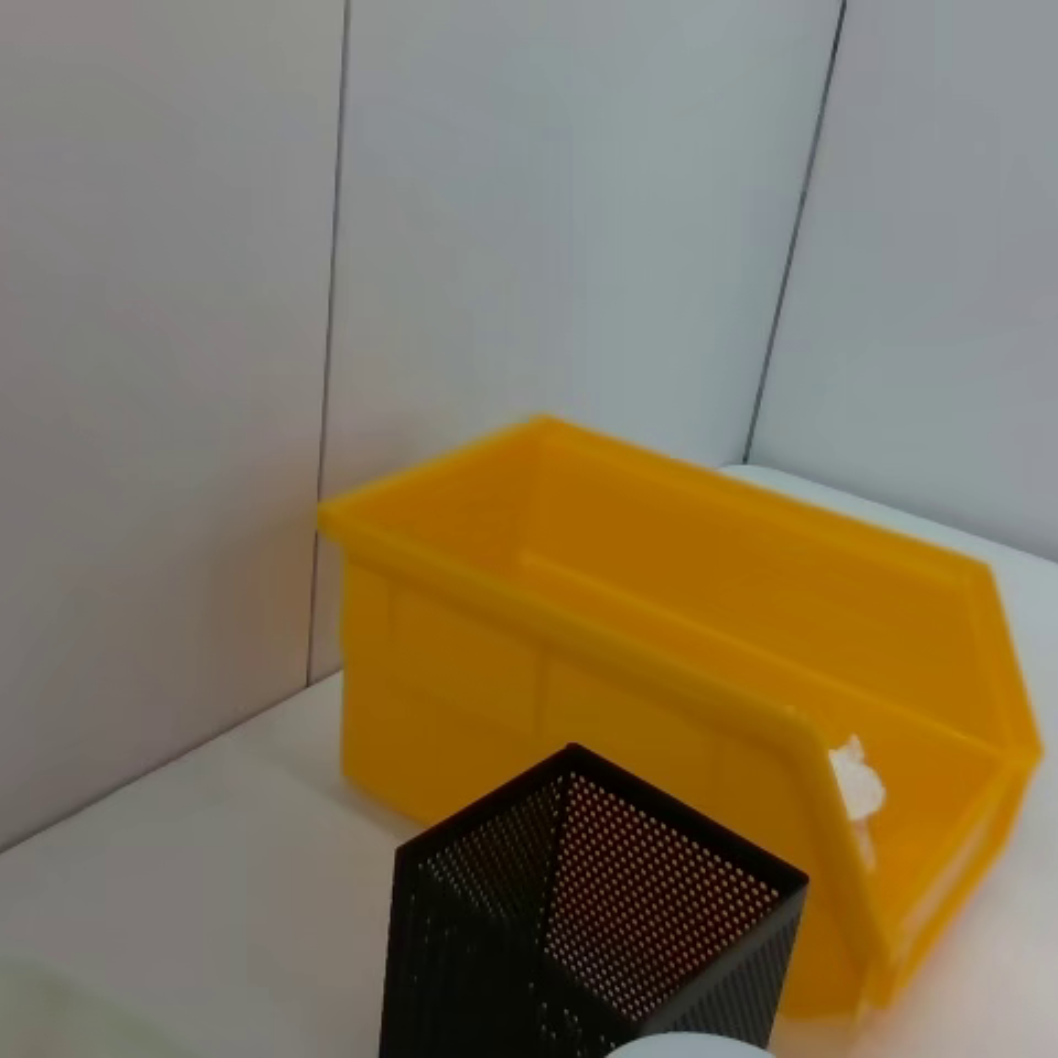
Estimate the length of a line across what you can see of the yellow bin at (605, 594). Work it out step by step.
True size: about 25.5 cm
Opposite edges: (333, 501), (1000, 848)
Size in pixels = sqrt((1000 - 333)^2 + (848 - 501)^2) = 752 px
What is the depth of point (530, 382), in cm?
63.4
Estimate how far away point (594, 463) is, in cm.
53.8
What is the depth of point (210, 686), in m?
0.53
